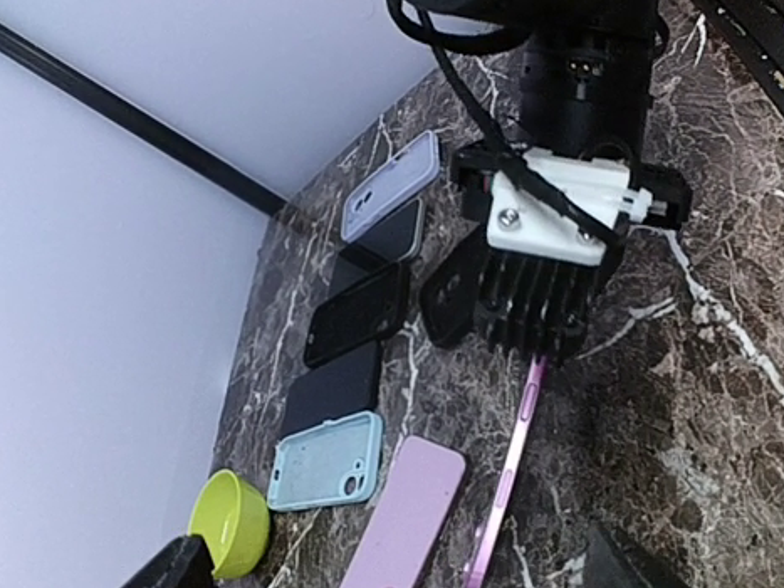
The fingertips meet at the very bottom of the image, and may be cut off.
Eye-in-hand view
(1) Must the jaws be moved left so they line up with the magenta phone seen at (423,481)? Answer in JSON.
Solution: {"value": false}
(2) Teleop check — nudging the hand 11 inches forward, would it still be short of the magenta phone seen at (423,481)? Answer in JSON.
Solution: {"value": false}
